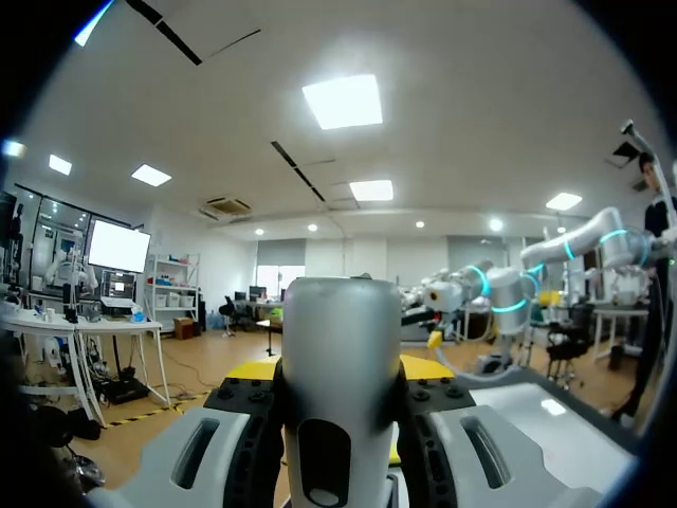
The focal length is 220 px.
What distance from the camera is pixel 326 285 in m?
0.081

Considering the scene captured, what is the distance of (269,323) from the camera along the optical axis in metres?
2.119

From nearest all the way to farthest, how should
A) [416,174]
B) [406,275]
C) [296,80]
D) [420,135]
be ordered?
[296,80] → [420,135] → [416,174] → [406,275]

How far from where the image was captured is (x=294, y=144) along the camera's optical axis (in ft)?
7.245

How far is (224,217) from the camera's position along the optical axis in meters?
4.398

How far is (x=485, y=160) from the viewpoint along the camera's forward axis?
2.199 meters

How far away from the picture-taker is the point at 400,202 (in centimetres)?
377.9

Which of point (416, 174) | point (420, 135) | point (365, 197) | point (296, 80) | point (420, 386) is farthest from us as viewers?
point (365, 197)

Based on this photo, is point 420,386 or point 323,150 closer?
point 420,386

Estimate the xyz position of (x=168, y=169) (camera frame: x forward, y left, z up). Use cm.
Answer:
(226.2, 249.1, 130.7)

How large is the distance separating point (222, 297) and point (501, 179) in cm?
645.1

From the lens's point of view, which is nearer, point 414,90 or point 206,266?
point 414,90

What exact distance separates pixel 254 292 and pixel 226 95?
5.291 meters

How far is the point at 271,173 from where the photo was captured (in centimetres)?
278.7

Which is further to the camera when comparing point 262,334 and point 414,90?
point 262,334

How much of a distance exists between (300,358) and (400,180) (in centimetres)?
326.3

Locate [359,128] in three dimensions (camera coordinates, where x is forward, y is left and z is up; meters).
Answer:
(1.973, -0.154, 1.341)

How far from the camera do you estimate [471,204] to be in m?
3.528

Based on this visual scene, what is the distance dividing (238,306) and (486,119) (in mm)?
5936

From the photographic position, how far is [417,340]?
4.955 ft

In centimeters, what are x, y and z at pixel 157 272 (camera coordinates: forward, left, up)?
(336.0, 376.7, -21.9)

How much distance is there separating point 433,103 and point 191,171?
3100mm

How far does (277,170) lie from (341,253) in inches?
122.81
